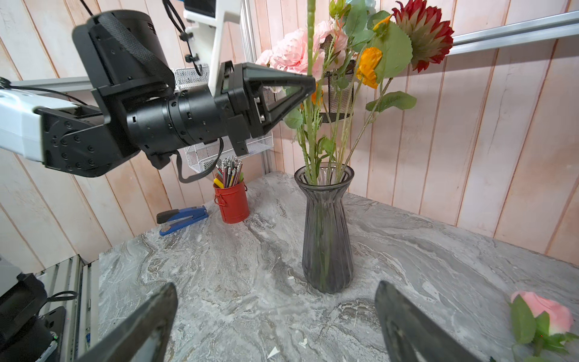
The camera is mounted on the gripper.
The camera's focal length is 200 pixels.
I'd like the distance from the camera to the spot at pixel (218, 95). -> It's roughly 18.5cm from the lens.
If I drew a straight line from the spot at pixel (117, 301) to the spot at pixel (322, 220), how long would it be? -> About 47.4cm, straight-line.
What distance is the spot at pixel (117, 301) from the camera at? -> Looks like 44.1cm.
In this image, which is closer: the spot at pixel (72, 115) or the spot at pixel (445, 264)? -> The spot at pixel (72, 115) is the nearer one.
Q: distance between the spot at pixel (445, 264) and the spot at pixel (277, 325)? -> Estimated: 35.3cm.
Depth to the spot at pixel (447, 324), please. -> Somewhere near 31.4cm.
In three-dimensional space, how far apart are the spot at pixel (72, 115) and the spot at pixel (218, 95)? -> About 16.3cm.
